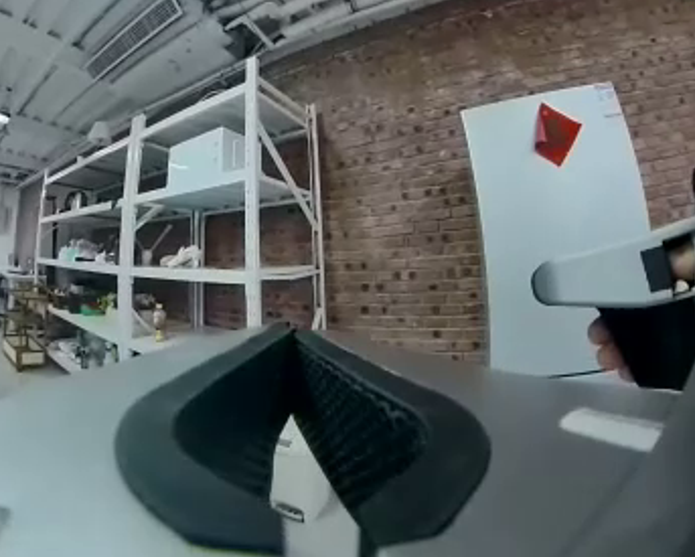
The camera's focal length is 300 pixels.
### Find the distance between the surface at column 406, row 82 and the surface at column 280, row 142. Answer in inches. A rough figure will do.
It's about 35 in.

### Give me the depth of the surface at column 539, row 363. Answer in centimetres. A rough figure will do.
89 cm or so.

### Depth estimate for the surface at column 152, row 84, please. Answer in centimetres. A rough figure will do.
185 cm or so.

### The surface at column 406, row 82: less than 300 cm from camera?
Yes.

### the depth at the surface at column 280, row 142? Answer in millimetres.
I'd estimate 1815 mm.

